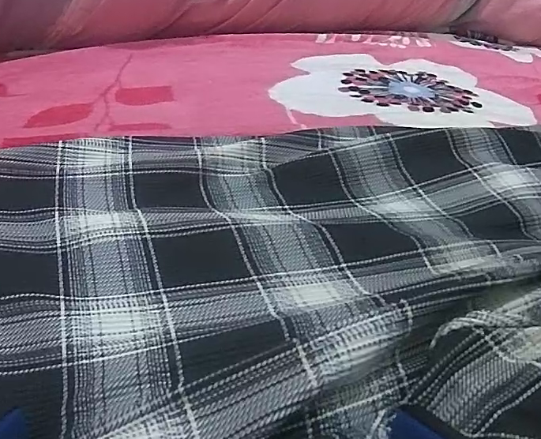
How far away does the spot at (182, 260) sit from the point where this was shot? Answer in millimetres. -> About 209 mm from the camera.
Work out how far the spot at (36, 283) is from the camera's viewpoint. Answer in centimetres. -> The spot at (36, 283) sits about 18.6 cm away.
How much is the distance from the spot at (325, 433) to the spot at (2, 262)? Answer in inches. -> Straight line: 5.1 in.
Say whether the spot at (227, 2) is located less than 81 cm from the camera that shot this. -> yep
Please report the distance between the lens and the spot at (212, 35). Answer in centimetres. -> The depth is 63.9 cm.
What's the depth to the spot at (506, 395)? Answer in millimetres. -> I'd say 149 mm.
